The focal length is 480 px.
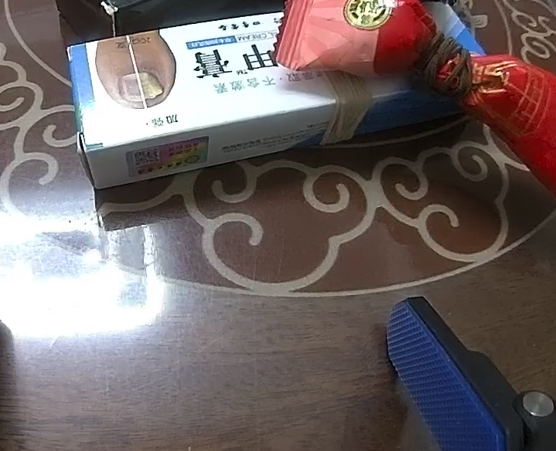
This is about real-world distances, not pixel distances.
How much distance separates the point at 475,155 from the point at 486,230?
31 mm

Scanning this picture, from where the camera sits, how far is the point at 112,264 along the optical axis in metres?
0.12

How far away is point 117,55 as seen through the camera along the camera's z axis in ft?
0.41

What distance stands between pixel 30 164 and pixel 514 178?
166mm

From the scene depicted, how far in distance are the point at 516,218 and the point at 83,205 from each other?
14.1cm

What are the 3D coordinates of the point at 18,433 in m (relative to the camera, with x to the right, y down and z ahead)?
(-0.059, 0.053, 0.095)

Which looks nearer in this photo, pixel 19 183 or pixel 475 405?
pixel 475 405

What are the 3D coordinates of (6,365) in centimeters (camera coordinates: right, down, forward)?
(-6.6, 3.7, 10.2)

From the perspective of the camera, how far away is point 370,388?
117mm

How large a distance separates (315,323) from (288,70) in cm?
7.0

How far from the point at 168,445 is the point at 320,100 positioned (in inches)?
3.82

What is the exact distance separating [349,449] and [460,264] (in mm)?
64

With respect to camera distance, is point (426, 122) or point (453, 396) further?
point (426, 122)

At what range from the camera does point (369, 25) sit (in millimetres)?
118

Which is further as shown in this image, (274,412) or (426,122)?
(426,122)

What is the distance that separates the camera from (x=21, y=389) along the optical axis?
10.0 centimetres

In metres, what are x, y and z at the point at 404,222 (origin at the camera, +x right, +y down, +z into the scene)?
(0.039, 0.000, 0.143)

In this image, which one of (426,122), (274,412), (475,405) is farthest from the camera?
(426,122)

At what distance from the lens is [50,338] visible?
0.11m

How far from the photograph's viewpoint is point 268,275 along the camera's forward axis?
0.13 meters

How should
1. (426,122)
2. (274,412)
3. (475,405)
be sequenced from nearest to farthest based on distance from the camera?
(475,405), (274,412), (426,122)

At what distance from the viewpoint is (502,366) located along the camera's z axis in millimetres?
125

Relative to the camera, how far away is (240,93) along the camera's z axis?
0.12 metres
